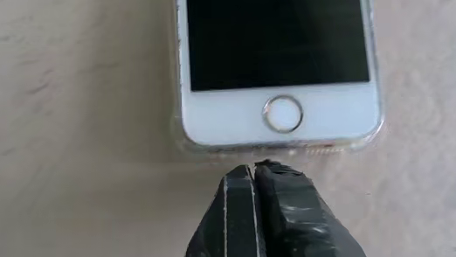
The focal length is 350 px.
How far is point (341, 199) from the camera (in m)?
0.108
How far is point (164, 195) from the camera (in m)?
0.104
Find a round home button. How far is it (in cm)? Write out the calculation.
Pixel: (284, 112)
Opposite edges: (263, 114), (302, 114)
Size in the image = 302 − 263 = 39 px
True size ≈ 1.1 cm
Distance = focal length × true size / size in the image = 350 × 1.1 / 39 = 9.9 cm
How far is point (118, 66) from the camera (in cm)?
10.7
